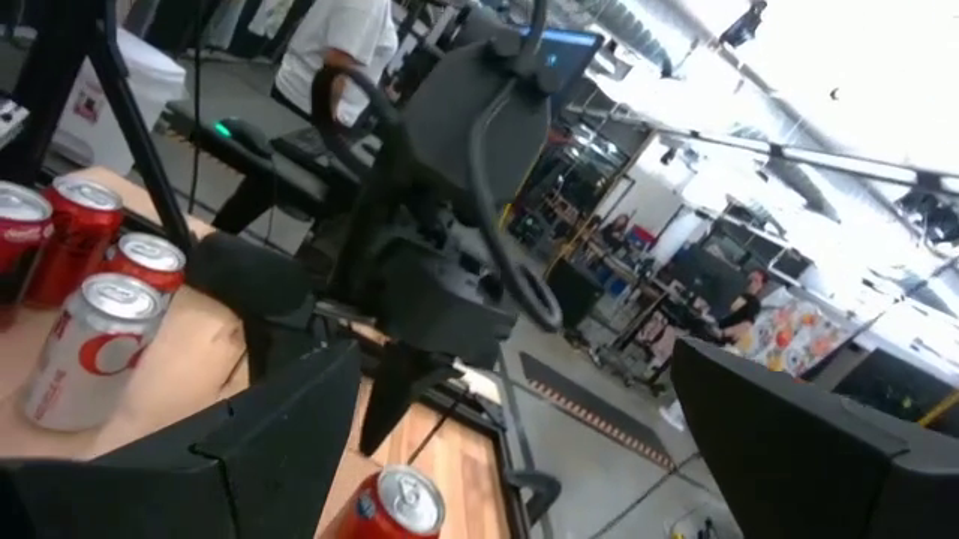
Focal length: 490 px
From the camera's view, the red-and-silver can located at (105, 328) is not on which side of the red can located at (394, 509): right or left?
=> right
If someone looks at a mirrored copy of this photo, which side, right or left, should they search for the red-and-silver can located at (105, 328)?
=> right
